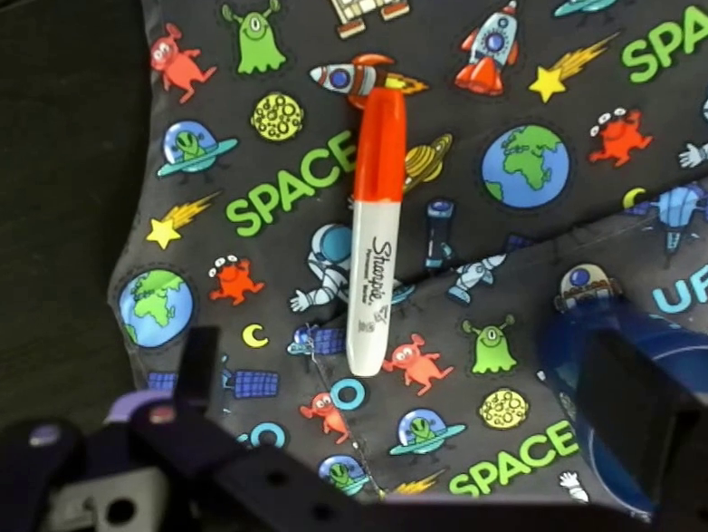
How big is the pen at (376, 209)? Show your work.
True size ≈ 13.7 cm
Endpoints: (365, 375), (385, 88)
Apparent size = √((385 - 365)² + (375 - 88)²) = 288 px
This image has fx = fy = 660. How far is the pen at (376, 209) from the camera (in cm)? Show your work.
Depth = focal length × true size / apparent size = 660 × 13.7 / 288 = 31.4 cm
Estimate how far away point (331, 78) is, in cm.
30.6
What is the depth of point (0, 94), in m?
0.314
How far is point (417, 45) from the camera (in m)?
0.301
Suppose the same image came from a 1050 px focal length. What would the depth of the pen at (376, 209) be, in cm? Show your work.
Depth = focal length × true size / apparent size = 1050 × 13.7 / 288 = 49.9 cm
